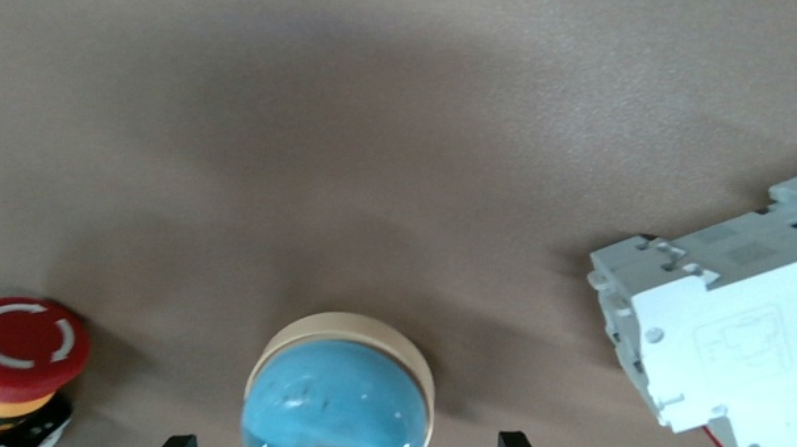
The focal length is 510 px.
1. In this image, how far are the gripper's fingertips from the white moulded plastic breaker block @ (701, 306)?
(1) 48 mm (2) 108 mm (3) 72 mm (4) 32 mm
(2)
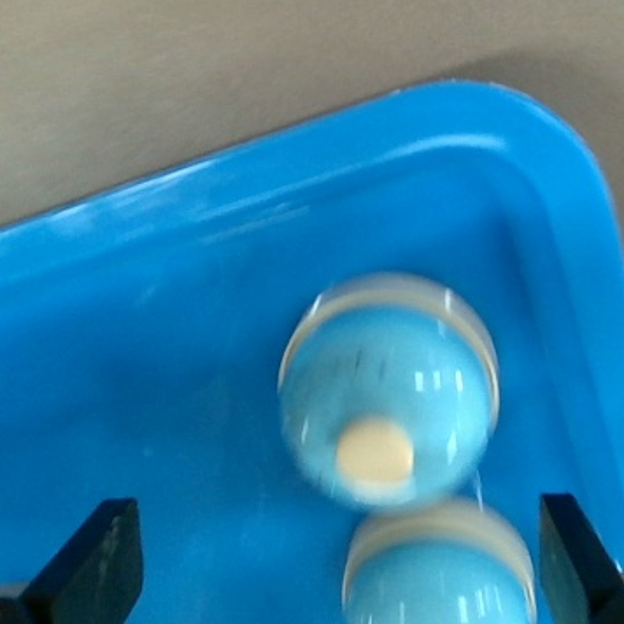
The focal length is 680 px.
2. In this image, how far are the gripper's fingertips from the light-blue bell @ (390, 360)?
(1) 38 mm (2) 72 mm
(1)
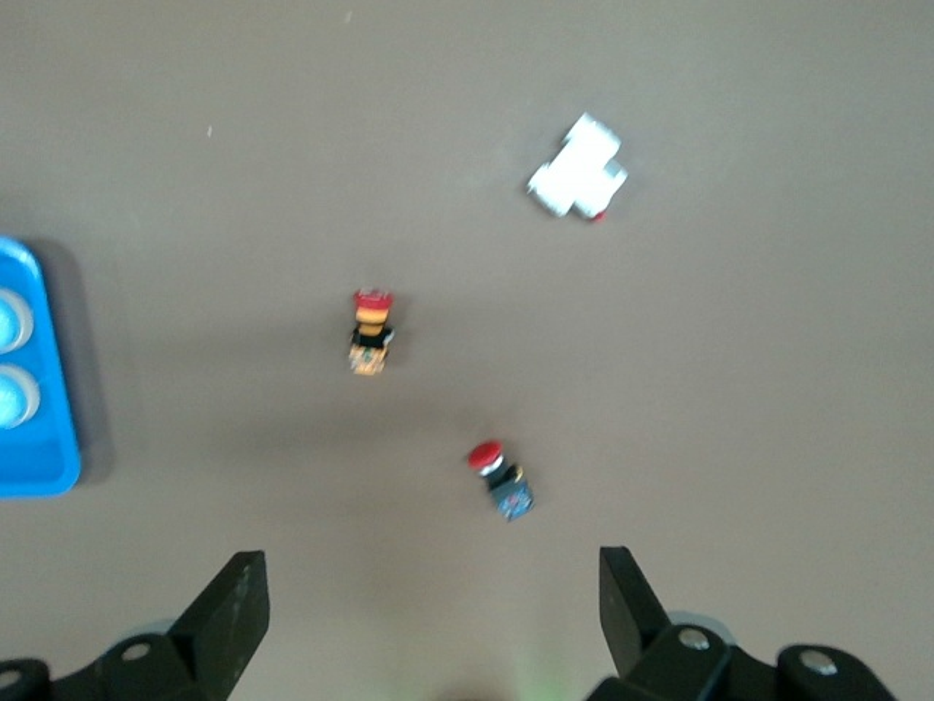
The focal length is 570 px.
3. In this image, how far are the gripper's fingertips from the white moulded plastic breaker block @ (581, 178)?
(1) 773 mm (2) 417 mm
(2)
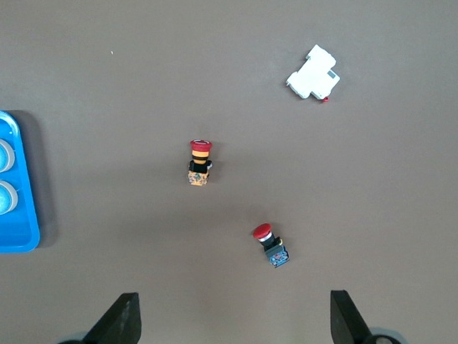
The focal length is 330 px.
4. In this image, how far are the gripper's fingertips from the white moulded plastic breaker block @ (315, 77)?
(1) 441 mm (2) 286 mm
(1)
